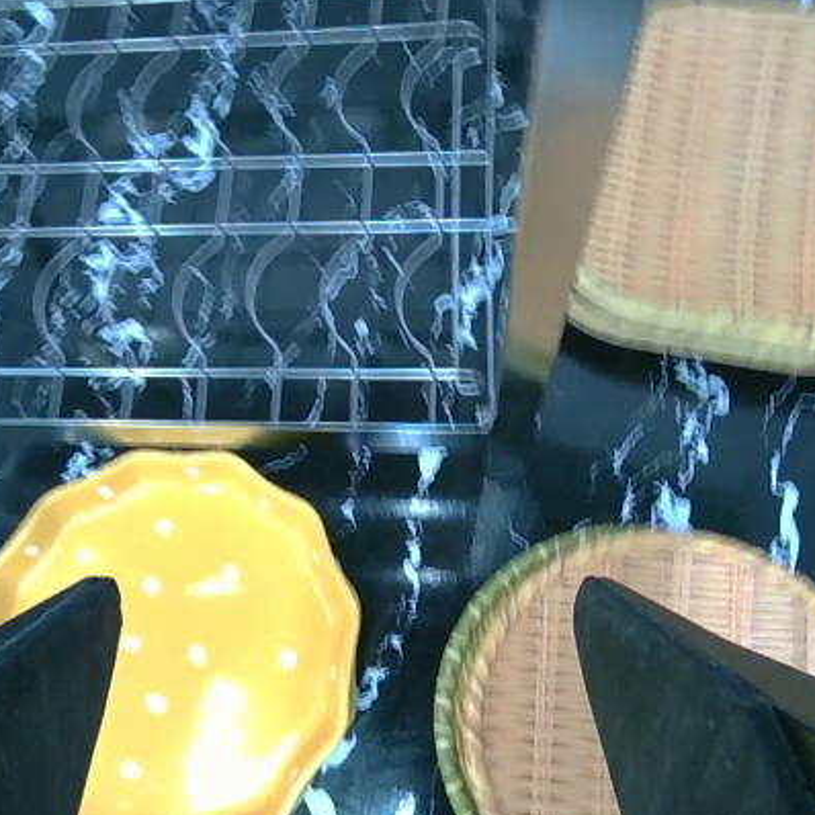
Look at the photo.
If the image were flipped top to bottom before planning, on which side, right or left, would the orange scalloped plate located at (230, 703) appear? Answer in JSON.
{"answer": "left"}

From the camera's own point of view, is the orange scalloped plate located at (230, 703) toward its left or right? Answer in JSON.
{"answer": "left"}

